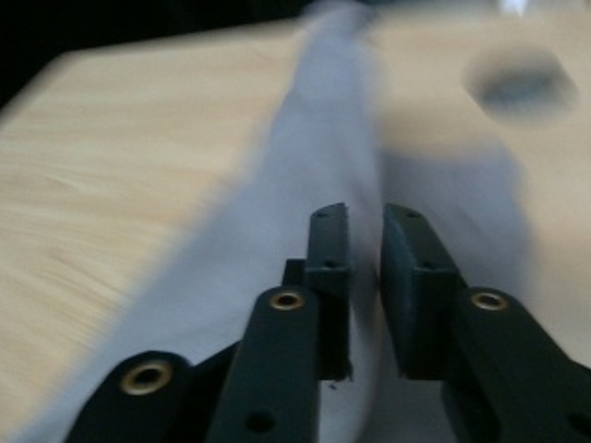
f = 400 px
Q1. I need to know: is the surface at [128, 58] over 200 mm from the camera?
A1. Yes

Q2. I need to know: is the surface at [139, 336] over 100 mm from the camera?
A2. Yes

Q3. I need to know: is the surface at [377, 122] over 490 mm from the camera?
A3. No

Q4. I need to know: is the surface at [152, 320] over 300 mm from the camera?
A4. No

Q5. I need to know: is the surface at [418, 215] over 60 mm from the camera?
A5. Yes

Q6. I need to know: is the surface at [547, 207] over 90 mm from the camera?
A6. Yes

